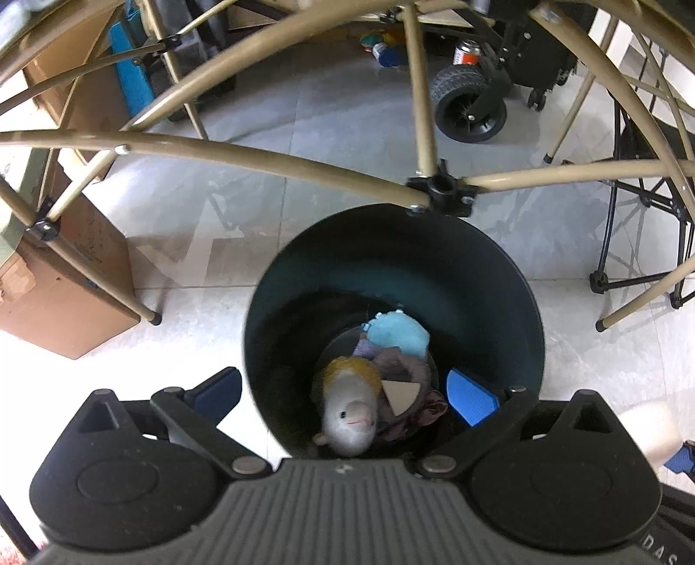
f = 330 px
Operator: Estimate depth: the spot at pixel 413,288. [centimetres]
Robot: 38.0 centimeters
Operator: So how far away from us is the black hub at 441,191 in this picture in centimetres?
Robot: 20.4 centimeters
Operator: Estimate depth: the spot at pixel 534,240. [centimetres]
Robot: 56.0 centimeters
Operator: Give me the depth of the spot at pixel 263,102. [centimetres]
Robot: 74.8 centimeters
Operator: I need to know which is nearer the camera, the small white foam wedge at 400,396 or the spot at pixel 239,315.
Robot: the small white foam wedge at 400,396
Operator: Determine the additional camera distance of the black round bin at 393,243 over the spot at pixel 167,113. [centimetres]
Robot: 15.0 centimeters
